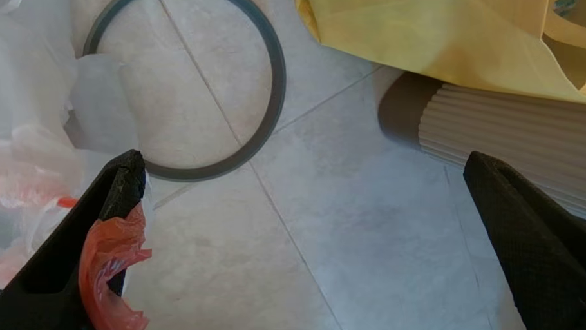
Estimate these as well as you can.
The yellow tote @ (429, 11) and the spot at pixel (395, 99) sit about 0.20 metres from each other.
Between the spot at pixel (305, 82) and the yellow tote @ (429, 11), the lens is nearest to the yellow tote @ (429, 11).
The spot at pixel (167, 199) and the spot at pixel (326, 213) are 0.25 metres apart.
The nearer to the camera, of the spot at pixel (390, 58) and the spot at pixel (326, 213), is the spot at pixel (390, 58).
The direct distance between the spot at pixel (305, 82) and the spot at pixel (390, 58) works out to 0.12 metres.
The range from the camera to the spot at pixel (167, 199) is 0.56 metres.
